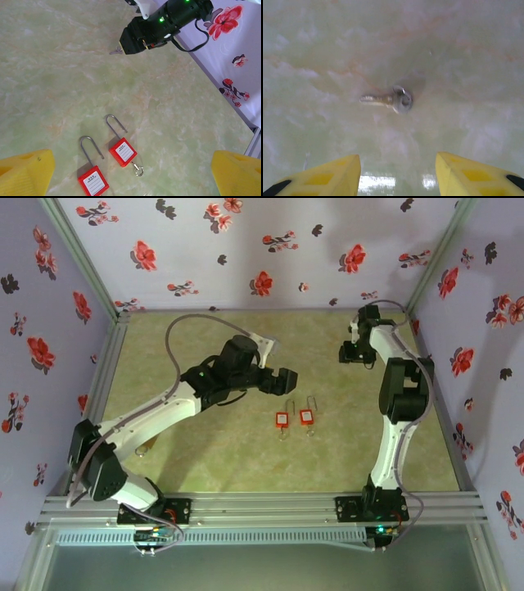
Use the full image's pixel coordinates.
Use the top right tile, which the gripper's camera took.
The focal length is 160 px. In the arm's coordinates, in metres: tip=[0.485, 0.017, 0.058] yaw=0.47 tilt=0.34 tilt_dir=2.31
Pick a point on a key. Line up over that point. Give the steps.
Key: pixel (387, 99)
Going straight down, the gripper lands at: (401, 136)
Offset right in the picture ≈ -0.011 m
Offset up in the picture ≈ 0.031 m
Picture right, in the arm's axes = (cos(yaw), sin(yaw)) = (cos(0.47), sin(0.47)) = (0.892, 0.453)
Picture up, in the arm's axes = (-sin(yaw), cos(yaw)) = (-0.453, 0.892)
Move = offset right · picture right + offset up · picture up = -0.011 · (0.892, 0.453) + 0.031 · (-0.453, 0.892) = (-0.024, 0.023) m
New position = tip + move = (0.485, 0.017) + (-0.024, 0.023) = (0.461, 0.040) m
Length of the move = √((-0.024)² + 0.023²) = 0.033 m
Lined up to begin with (within 0.02 m)? 0.033 ≥ 0.02, so no
